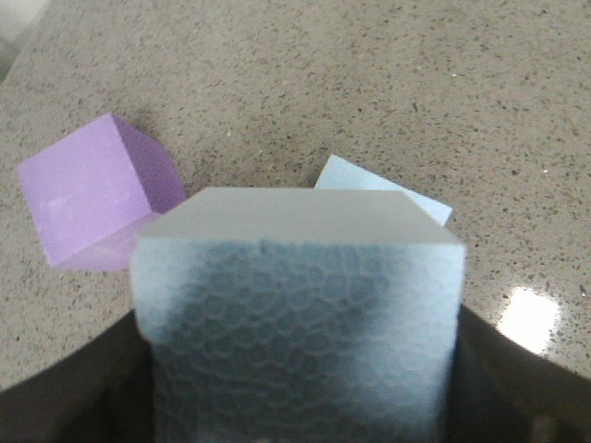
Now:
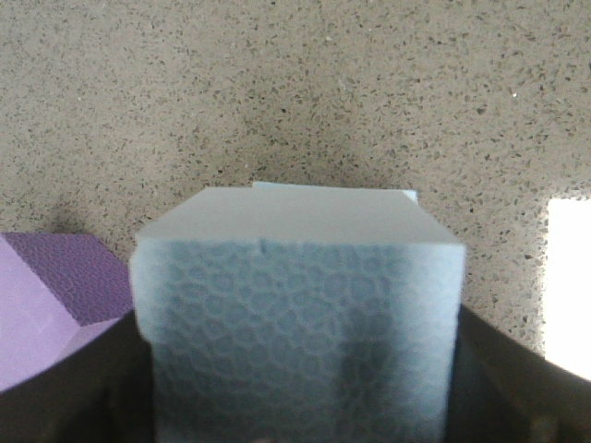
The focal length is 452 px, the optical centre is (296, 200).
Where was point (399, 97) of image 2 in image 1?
[456, 136]
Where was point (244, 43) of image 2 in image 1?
[348, 43]
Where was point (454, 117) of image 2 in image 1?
[493, 170]
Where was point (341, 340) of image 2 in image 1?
moved
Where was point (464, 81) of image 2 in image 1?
[511, 145]
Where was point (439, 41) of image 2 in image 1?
[504, 107]
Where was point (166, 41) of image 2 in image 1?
[285, 14]
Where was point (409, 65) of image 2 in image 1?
[474, 116]
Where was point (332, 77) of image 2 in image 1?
[410, 99]
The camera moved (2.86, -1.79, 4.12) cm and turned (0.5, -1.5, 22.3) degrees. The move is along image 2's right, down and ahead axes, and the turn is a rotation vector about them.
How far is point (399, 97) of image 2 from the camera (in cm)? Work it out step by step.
In image 1: (456, 136)
Lens distortion: small
Corrected for the turn = (456, 136) rotated by (-0.5, 1.5, -22.3) degrees = (433, 81)
Parallax in x = 433 - 399 = 34 px
Pixels from centre = 433 - 296 = 137 px
Depth = (focal length * move right - pixels from centre * move ahead) / parallax = (452 * 2.86 - 137 * 4.12) / 34 = (1292.72 - 564.44) / 34 = 728.28 / 34 = 21.4 cm
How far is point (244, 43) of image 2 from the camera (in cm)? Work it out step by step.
In image 1: (348, 43)
Lens distortion: small
Corrected for the turn = (348, 43) rotated by (-0.5, 1.5, -22.3) degrees = (297, 37)
Parallax in x = 297 - 244 = 53 px
Pixels from centre = 297 - 296 = 1 px
Depth = (focal length * move right - pixels from centre * move ahead) / parallax = (452 * 2.86 - 1 * 4.12) / 53 = (1292.72 - 4.12) / 53 = 1288.6 / 53 = 24.3 cm
